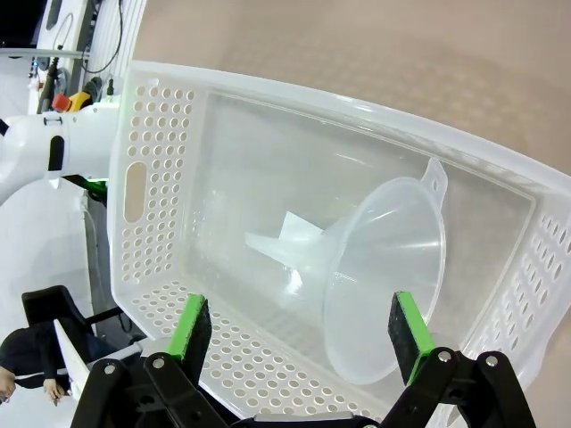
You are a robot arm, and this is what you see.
range to the surface at [332, 13] - 19 centimetres
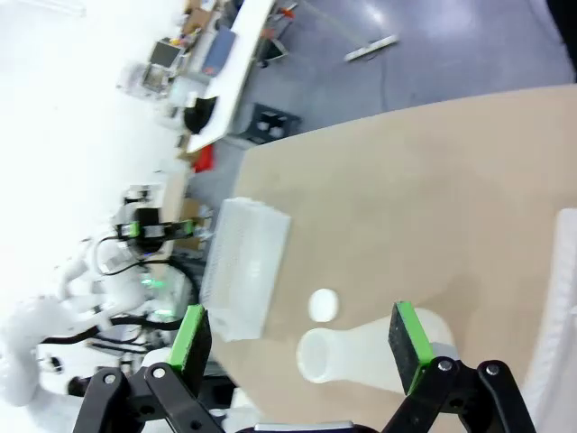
range to the surface at [447, 121] - 40 centimetres
